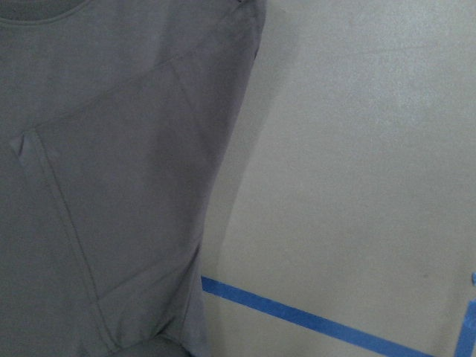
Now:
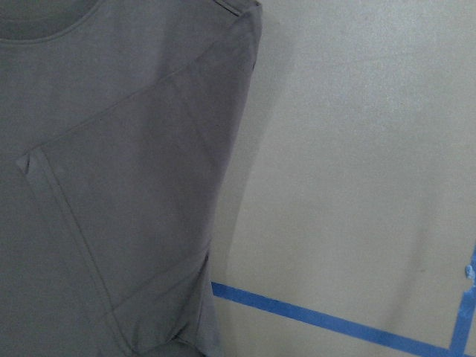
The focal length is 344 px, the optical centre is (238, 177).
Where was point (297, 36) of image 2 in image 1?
[302, 25]
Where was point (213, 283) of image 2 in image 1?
[202, 278]
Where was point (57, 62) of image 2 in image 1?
[58, 44]
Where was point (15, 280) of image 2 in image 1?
[1, 264]
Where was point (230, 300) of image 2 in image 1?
[220, 297]
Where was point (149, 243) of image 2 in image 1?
[139, 232]
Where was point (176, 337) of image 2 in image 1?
[161, 332]
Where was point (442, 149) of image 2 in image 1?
[451, 147]
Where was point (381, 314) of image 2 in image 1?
[379, 319]
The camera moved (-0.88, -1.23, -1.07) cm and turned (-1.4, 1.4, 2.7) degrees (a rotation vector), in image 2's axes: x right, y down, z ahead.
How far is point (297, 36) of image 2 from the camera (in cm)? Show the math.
In image 1: (302, 25)
Lens distortion: small
Without the rotation = (302, 25) rotated by (1.4, -1.4, -2.7) degrees = (287, 13)
Shift in y = 13 - 36 = -23 px
Pixels from centre = 13 - 177 = -164 px
Depth = (focal length * move down - pixels from centre * move ahead) / shift = (344 * (-1.23) - (-164) * (-1.07)) / (-23) = (-423.12 - 175.48) / (-23) = -598.6 / (-23) = 26.0 cm
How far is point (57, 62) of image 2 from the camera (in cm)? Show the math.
In image 1: (58, 44)
Lens distortion: small
Without the rotation = (58, 44) rotated by (1.4, -1.4, -2.7) degrees = (39, 41)
Shift in y = 41 - 62 = -21 px
Pixels from centre = 41 - 177 = -136 px
Depth = (focal length * move down - pixels from centre * move ahead) / shift = (344 * (-1.23) - (-136) * (-1.07)) / (-21) = (-423.12 - 145.52) / (-21) = -568.64 / (-21) = 27.1 cm
